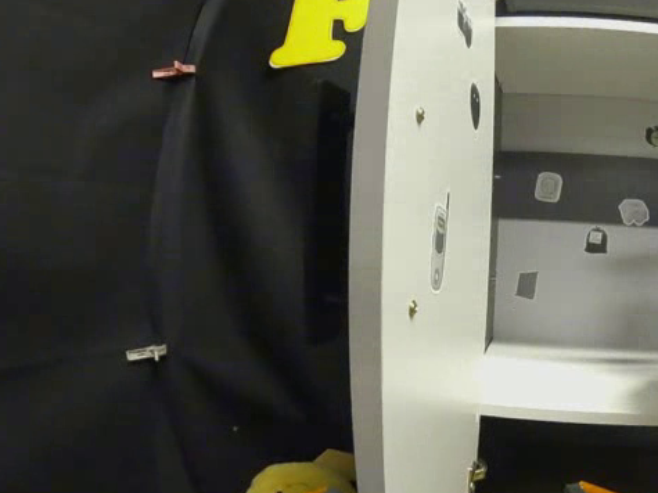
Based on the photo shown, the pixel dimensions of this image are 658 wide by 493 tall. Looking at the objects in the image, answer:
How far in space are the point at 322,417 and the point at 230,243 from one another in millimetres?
464

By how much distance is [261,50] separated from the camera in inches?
37.61

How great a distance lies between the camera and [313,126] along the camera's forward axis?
2.948 ft

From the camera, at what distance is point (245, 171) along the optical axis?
3.092 feet

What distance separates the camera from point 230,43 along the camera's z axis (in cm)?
98.4

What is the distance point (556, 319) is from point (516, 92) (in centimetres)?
40.2

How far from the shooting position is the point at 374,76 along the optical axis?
16.6 centimetres

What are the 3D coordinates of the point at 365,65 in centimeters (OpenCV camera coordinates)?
(1.0, -8.3, 16.7)

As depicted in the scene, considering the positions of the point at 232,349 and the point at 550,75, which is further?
the point at 232,349

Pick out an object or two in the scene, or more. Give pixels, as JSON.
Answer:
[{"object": "black cloth wall", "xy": [7, 240]}]

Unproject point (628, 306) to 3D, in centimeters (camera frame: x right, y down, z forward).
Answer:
(43.1, 9.5, 53.1)

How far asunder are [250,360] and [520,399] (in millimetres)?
673

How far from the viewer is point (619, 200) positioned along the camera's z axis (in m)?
0.54

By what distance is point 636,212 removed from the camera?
52.5 centimetres

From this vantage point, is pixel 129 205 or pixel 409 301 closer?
pixel 409 301

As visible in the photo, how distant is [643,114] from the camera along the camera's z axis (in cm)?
51.5

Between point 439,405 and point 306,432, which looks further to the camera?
point 306,432

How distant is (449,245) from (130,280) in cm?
83.0
